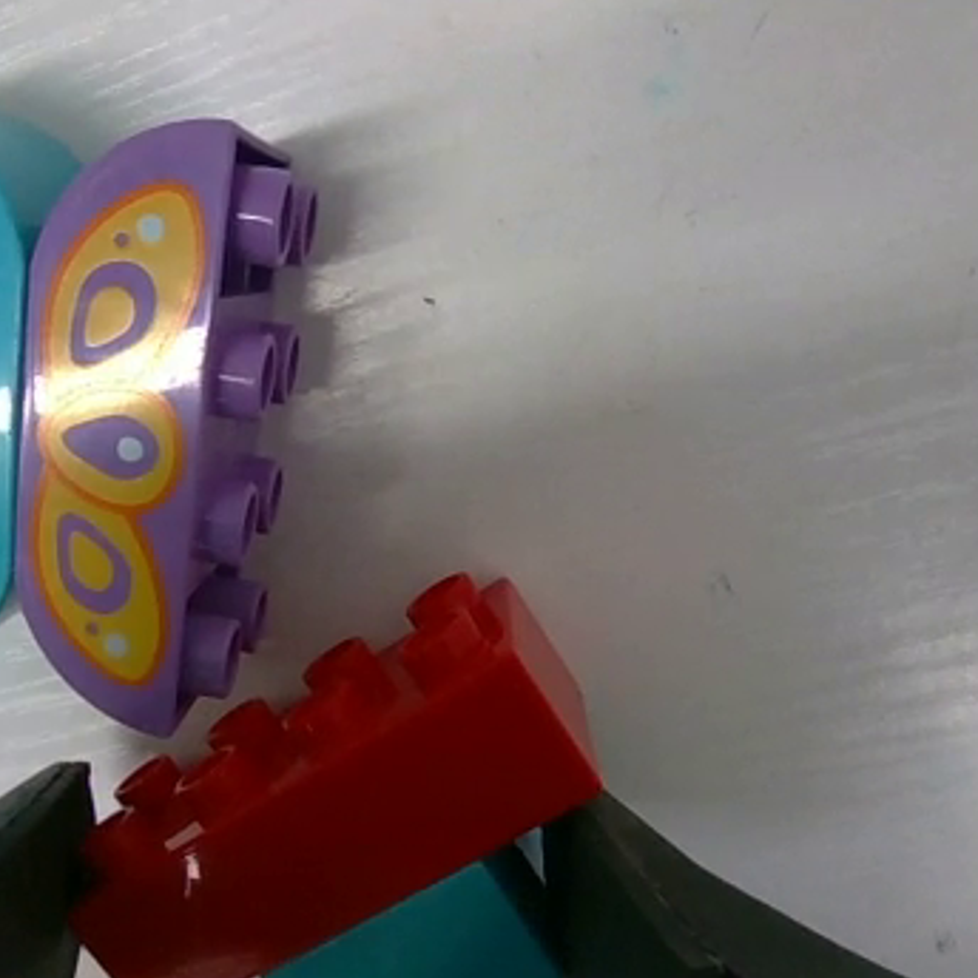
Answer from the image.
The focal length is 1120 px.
If someone meant to list the red brick at <336, 808> and the purple brick at <137, 410> from left to right but mistakenly went right to left, which would they name first, the red brick at <336, 808> or the purple brick at <137, 410>? Answer in JSON.
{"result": "the red brick"}

If the red brick at <336, 808> must end up exactly halfway across the photo, which way does it travel, left or right? Answer in JSON.
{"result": "right"}

